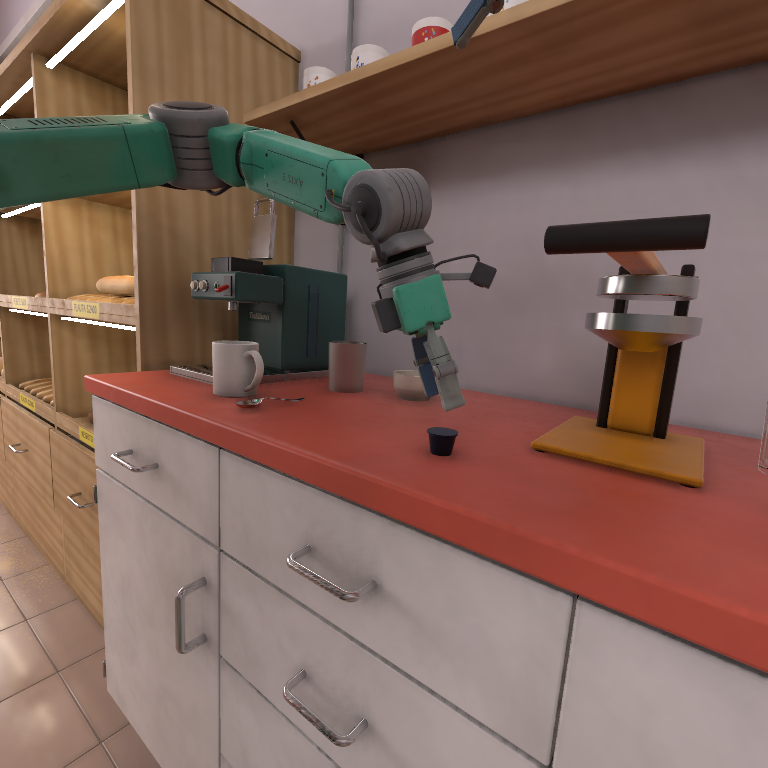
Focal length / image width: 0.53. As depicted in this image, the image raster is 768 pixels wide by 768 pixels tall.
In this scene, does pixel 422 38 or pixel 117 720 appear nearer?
pixel 422 38

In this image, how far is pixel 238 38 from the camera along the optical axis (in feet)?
3.53

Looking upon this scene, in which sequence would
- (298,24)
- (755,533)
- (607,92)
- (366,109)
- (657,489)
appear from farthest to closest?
1. (298,24)
2. (366,109)
3. (607,92)
4. (657,489)
5. (755,533)

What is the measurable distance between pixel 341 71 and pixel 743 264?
41.61 inches

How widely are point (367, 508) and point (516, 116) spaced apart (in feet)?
2.78

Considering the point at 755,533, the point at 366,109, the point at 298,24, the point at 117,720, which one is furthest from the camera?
the point at 298,24

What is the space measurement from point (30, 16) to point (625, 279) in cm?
360.4

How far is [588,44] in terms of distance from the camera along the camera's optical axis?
630 millimetres

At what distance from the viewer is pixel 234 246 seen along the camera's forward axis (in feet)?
3.77

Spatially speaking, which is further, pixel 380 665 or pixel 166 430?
pixel 166 430

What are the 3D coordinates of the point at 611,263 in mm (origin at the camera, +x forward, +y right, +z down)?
(792, 428, -227)

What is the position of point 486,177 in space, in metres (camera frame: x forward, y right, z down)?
(0.922, 0.224, -0.452)

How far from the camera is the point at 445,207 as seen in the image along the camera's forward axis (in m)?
0.99

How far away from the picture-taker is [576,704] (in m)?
0.33

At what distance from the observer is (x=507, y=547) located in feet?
1.11

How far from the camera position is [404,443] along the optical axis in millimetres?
540

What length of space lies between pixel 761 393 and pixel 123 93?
197.1 cm

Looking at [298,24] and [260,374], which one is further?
[298,24]

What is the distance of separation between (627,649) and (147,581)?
2.686ft

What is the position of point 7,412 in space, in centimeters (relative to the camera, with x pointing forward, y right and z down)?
(175.8, -157.2, 11.9)

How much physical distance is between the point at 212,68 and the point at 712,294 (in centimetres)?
120.1

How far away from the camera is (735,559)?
1.010ft

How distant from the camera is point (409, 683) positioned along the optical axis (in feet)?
1.40
